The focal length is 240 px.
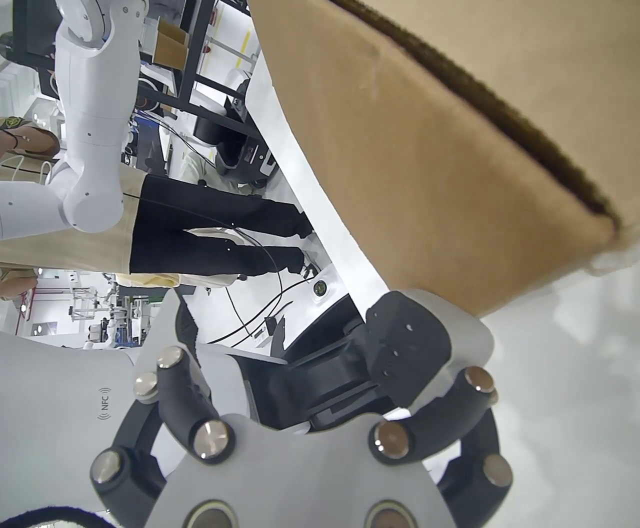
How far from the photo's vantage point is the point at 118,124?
35.9cm

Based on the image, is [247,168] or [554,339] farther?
[247,168]

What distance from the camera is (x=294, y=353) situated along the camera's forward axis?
0.716 m

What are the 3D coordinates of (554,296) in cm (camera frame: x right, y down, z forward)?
(15.2, 2.4, 14.0)

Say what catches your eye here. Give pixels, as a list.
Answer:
- cardboard wall [425,150]

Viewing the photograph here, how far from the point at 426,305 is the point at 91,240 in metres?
0.882

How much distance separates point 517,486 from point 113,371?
0.438 m

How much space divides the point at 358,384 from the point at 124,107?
738 mm

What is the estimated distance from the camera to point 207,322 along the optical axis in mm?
2166

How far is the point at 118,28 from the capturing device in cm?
28.0

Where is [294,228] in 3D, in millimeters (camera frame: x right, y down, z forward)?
(-76, -129, 1057)

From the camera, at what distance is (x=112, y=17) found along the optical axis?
0.267m

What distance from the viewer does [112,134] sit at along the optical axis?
1.188 ft

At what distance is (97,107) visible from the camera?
32.5 centimetres

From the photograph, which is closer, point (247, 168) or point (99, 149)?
point (99, 149)

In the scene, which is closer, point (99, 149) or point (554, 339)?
point (554, 339)

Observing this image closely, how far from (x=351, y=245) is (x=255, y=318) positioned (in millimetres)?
1299

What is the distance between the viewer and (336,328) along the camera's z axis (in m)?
0.679
